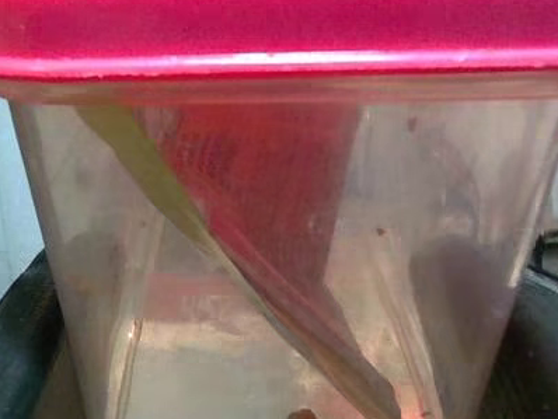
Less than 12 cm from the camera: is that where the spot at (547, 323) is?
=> yes
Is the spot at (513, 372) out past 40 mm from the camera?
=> yes
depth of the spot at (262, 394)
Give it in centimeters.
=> 7.7 cm
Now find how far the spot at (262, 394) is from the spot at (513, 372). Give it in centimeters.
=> 3.1 cm
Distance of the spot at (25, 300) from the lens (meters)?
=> 0.069 m
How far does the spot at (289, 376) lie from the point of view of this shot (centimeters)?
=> 7.5 cm
